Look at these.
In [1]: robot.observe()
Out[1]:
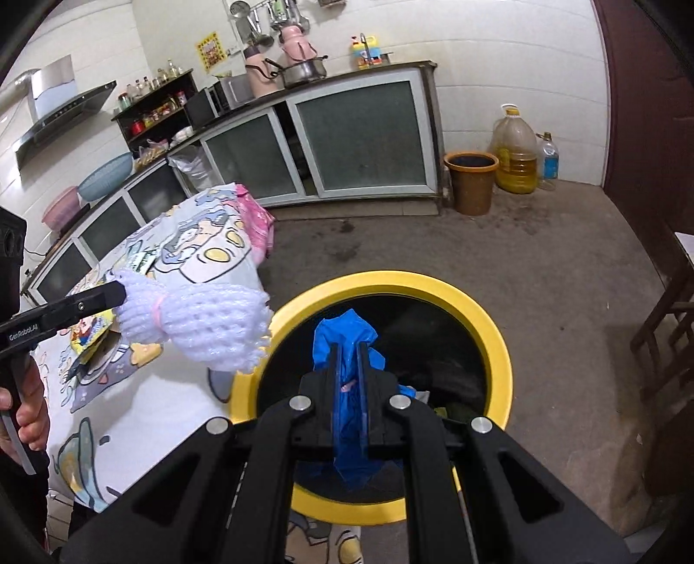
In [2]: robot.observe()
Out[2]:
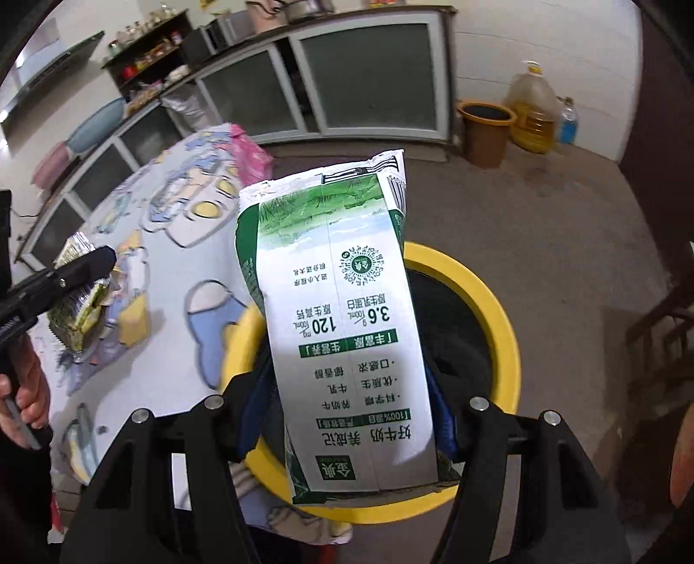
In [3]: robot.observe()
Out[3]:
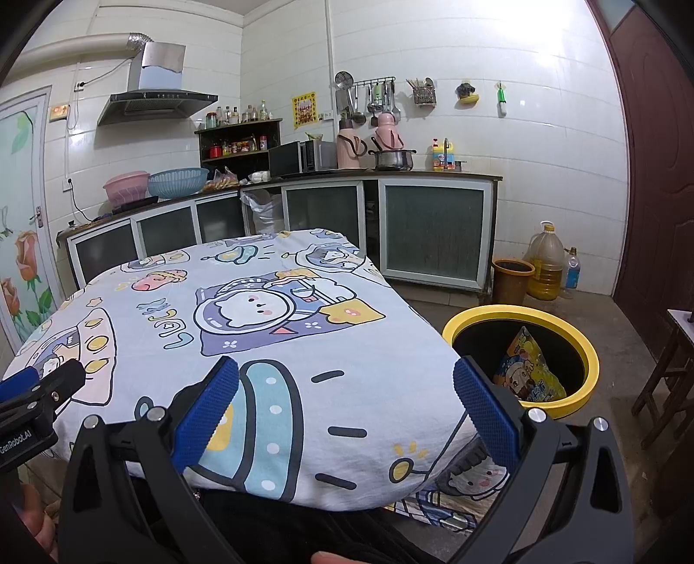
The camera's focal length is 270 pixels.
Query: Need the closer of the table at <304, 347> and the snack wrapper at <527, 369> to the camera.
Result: That's the table.
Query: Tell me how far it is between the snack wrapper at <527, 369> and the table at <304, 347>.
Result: My estimate is 38.3 centimetres.
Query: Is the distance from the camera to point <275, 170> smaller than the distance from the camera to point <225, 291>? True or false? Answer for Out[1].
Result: false
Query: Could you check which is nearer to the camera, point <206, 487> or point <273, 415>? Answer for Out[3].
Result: It looks like point <206, 487> is nearer.
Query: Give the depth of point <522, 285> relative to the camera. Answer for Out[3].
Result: I'd estimate 124.9 centimetres.
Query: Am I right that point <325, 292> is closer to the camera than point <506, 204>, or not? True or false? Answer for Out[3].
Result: true
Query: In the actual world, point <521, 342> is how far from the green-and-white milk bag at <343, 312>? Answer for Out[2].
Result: Straight line: 75.0 centimetres.
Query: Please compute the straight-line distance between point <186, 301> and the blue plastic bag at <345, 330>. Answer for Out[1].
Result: It comes to 8.8 centimetres.
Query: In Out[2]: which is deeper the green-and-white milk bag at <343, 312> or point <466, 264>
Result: I think point <466, 264>.
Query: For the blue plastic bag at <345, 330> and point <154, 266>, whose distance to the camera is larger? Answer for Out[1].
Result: Point <154, 266> sits farther back.
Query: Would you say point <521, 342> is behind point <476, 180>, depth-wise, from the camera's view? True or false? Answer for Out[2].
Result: false
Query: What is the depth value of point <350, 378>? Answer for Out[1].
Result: Maybe 10.9 centimetres.
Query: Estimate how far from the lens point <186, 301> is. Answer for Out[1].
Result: About 12.7 centimetres.
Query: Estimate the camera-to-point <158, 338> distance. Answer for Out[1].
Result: I'd say 14.5 centimetres.
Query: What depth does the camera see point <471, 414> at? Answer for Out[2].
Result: 6.6 centimetres or so.
